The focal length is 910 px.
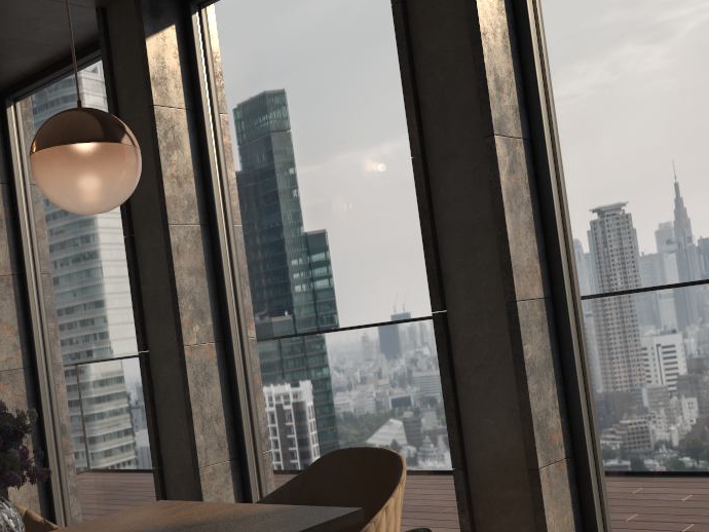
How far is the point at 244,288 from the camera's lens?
4606 mm

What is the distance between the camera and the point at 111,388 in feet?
17.8

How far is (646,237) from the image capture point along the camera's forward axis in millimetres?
3189

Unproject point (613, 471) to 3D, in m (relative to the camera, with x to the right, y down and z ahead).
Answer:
(0.96, 0.76, 3.30)

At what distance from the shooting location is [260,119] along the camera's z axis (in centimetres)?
448

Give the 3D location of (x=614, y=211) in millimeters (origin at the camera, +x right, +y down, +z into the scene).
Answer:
(945, -199, 3266)

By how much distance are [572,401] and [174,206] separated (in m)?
2.23

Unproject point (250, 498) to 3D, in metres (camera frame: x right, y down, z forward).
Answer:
(-0.53, 1.18, 4.58)

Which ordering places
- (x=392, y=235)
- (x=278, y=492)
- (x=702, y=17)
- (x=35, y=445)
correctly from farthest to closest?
(x=35, y=445)
(x=392, y=235)
(x=702, y=17)
(x=278, y=492)

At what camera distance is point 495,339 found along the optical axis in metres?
3.31

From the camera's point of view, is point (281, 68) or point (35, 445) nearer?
point (281, 68)

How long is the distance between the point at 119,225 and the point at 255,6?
1.57 meters

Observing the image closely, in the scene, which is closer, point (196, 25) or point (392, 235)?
point (392, 235)

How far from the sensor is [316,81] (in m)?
4.22

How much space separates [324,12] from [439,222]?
1.30 m

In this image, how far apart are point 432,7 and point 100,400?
327cm

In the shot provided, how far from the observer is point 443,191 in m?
3.44

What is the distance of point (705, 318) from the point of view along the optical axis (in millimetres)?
3058

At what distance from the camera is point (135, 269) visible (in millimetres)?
4722

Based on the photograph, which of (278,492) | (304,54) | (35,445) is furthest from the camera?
(35,445)

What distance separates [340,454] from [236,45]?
8.42ft

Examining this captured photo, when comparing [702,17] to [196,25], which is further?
[196,25]

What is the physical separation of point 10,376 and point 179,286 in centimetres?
194
